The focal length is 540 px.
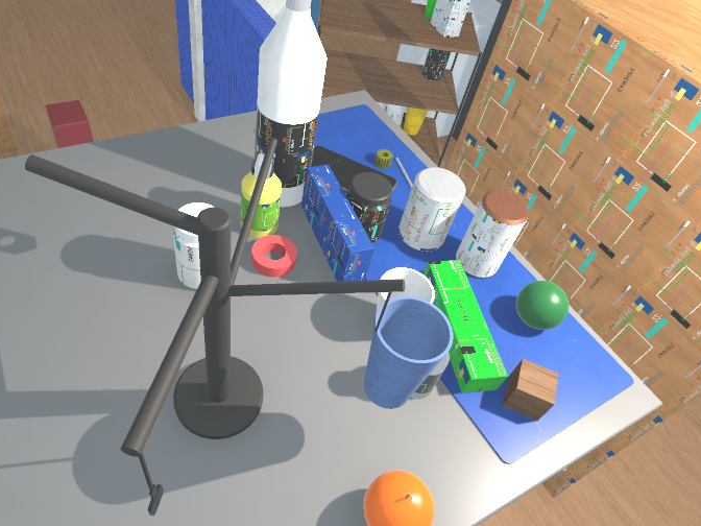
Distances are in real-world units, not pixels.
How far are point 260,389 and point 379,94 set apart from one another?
148.1cm

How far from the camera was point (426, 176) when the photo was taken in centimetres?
77.9

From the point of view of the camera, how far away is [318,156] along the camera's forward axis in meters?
0.93

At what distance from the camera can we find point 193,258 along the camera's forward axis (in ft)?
2.19

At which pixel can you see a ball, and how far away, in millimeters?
(542, 305), 728 millimeters

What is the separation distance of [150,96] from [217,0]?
76.1 cm

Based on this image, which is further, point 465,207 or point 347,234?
point 465,207

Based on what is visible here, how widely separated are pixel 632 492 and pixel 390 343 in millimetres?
1418

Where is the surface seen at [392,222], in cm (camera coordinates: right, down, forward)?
(6.7, -6.4, 86.7)

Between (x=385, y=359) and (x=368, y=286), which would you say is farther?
(x=385, y=359)

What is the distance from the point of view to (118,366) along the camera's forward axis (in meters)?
0.63

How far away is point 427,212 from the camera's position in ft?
2.54

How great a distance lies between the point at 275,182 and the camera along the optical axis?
74.9cm

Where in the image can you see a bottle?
(290, 96)

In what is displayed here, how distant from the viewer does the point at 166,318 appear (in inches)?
26.94

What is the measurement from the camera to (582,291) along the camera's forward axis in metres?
1.23

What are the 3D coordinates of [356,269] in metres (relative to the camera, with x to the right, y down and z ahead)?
(0.008, 0.009, 0.736)

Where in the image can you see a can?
[431, 209]

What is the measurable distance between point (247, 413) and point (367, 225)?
1.050 feet

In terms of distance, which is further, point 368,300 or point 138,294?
point 368,300
